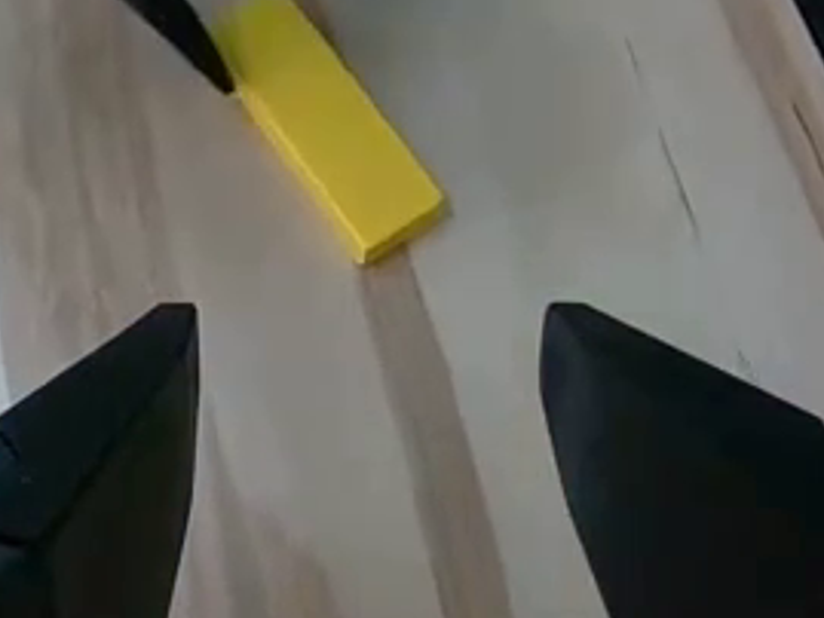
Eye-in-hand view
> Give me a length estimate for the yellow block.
2.9 inches
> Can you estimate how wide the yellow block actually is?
1.1 inches
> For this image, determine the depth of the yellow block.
9.9 inches
